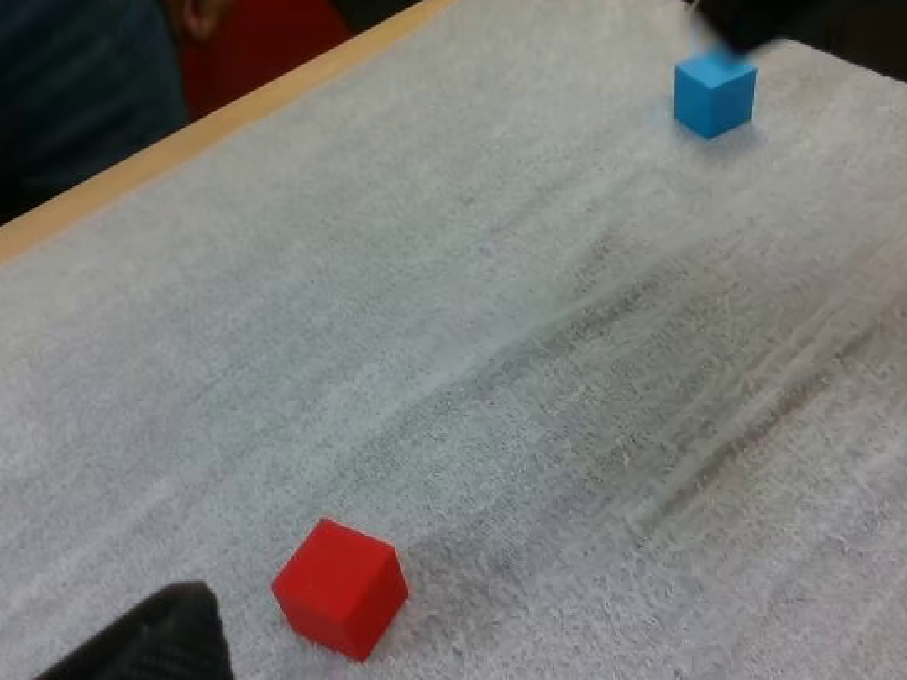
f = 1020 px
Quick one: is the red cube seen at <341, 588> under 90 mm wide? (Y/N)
Y
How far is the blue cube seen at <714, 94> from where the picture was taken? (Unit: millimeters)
681 mm
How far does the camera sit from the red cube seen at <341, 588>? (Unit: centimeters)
43.6 cm
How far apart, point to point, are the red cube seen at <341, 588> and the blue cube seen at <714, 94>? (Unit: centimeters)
41.9 cm
